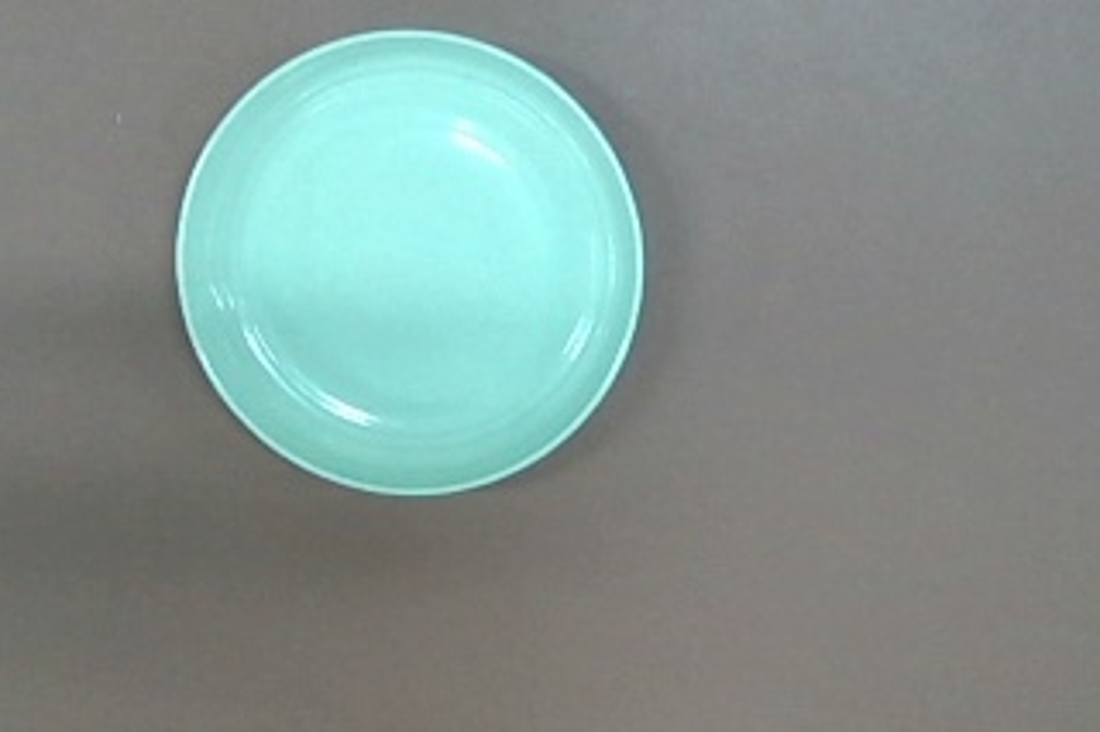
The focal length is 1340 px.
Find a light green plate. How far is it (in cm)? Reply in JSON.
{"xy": [407, 256], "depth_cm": 58.5}
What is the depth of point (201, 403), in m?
0.60
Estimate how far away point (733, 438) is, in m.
0.60
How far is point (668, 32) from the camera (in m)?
0.57
